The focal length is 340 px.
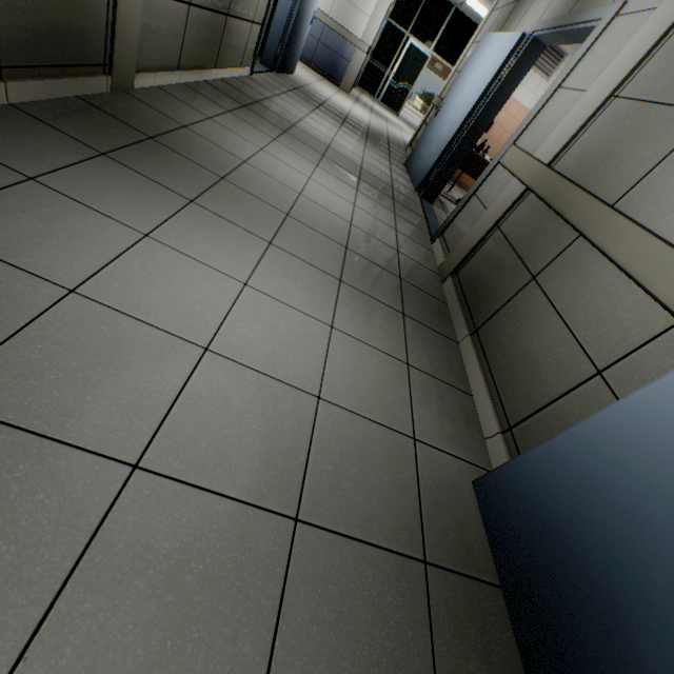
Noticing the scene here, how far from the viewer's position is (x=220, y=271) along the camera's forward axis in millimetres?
1688

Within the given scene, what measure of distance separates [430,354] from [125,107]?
2698 mm

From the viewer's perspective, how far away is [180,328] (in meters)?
1.34

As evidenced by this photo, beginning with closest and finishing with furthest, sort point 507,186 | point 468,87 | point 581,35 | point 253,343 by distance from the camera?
point 253,343 < point 507,186 < point 581,35 < point 468,87

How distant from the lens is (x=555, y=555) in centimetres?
111

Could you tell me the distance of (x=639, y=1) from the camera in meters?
2.33

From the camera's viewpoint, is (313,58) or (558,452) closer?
(558,452)

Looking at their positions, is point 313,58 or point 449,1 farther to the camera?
point 449,1

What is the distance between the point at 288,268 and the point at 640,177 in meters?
1.89

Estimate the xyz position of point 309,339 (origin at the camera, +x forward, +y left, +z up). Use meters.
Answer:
(1.67, 0.14, -0.01)

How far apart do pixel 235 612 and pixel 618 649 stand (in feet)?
3.32

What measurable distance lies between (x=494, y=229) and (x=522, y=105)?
20.6 ft

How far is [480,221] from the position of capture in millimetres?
2932

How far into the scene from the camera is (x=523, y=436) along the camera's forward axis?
1643mm

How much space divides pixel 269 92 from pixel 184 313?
4878 millimetres

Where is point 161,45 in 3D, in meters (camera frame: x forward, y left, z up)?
(2.76, 1.43, 2.38)

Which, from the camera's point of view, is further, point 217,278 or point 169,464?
point 217,278

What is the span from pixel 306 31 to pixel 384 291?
664cm

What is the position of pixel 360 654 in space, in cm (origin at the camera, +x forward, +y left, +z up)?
(91, -6, -86)

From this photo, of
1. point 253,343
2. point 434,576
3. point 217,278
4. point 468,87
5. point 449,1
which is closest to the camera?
point 434,576

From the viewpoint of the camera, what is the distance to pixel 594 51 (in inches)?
101

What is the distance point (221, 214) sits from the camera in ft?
6.72

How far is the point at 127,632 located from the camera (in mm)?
732
